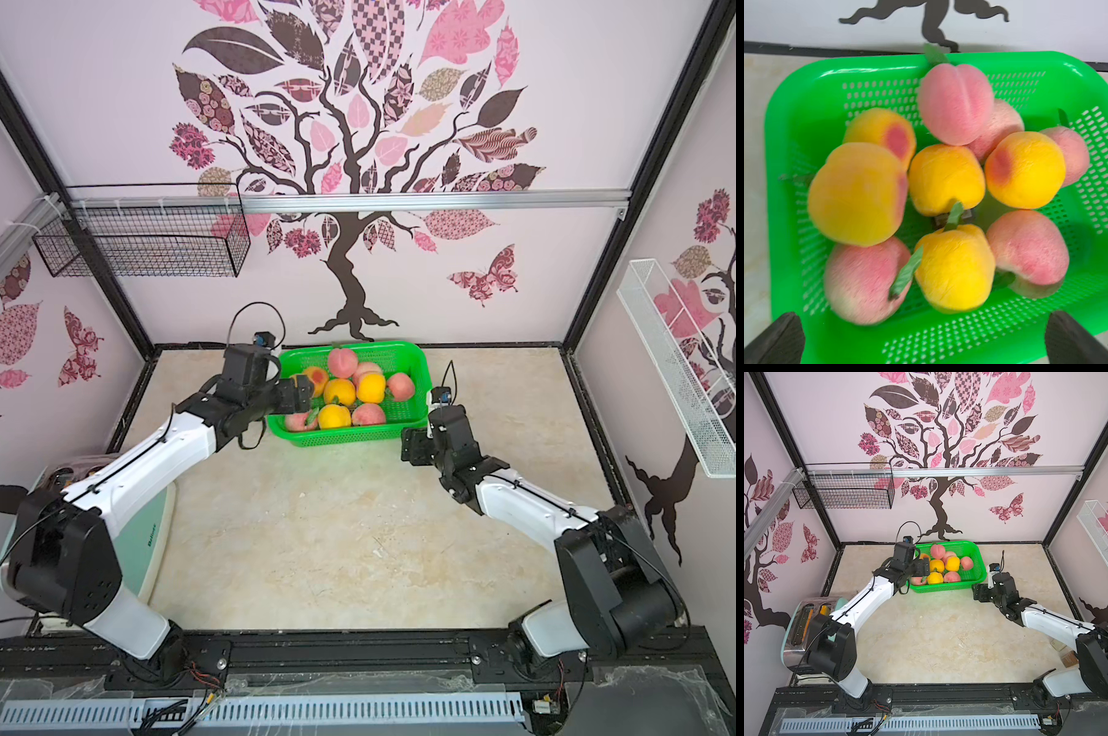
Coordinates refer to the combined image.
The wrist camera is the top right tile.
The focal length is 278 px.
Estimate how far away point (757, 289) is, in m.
0.258
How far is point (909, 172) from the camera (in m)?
0.278
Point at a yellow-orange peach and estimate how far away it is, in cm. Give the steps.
Location: (858, 193)
Edges: (810, 183), (905, 203)
Apparent size = sqrt((905 - 810)**2 + (203 - 183)**2) = 97 px
Actual size ~ 6.8 cm
Distance from the camera = focal length * actual size / apparent size = 278 * 6.8 / 97 = 19.5 cm
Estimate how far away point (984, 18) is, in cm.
41.2
